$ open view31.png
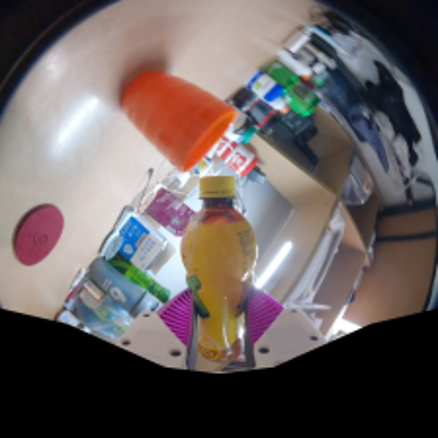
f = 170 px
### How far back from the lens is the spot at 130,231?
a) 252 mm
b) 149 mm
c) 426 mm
c

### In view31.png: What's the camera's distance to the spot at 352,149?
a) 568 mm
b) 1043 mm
a

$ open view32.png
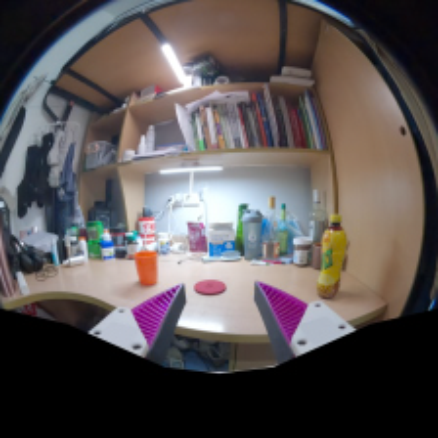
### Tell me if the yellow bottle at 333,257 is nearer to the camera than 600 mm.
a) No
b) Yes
b

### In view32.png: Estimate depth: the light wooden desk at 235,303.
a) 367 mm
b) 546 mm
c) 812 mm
a

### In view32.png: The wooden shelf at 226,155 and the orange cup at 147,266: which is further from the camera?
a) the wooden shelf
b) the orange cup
a

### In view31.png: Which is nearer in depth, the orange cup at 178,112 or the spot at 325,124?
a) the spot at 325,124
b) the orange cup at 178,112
b

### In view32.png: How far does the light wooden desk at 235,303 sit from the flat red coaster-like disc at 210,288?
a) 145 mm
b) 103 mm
b

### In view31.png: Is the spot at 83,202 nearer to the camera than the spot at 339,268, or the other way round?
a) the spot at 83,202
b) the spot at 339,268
a

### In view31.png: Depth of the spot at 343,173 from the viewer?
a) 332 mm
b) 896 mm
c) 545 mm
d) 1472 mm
c

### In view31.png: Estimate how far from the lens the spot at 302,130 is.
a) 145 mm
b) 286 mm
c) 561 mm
c

